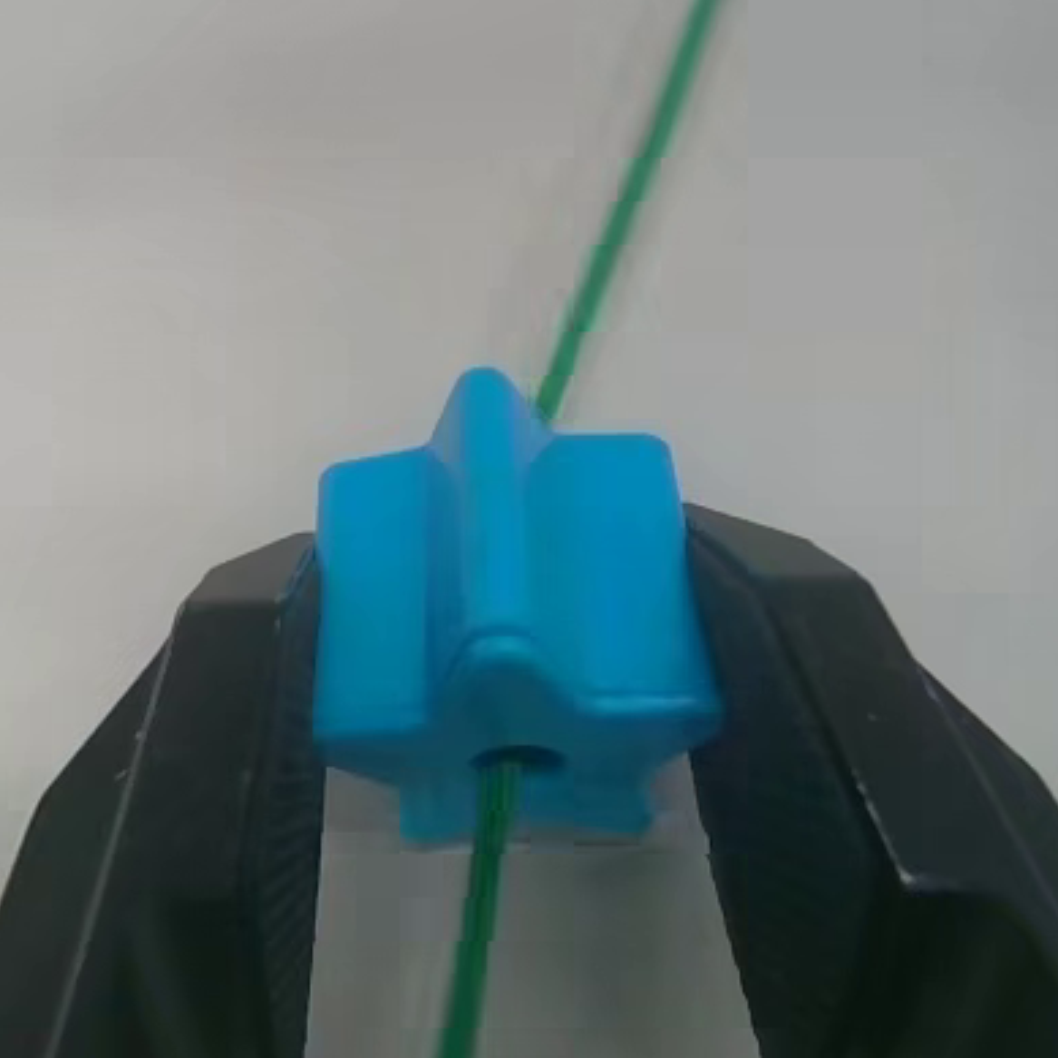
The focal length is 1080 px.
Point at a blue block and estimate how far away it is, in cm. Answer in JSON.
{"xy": [504, 558], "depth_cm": 7.7}
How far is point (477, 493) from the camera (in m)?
0.08
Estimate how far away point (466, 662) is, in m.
0.07
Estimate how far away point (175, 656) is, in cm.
7.1
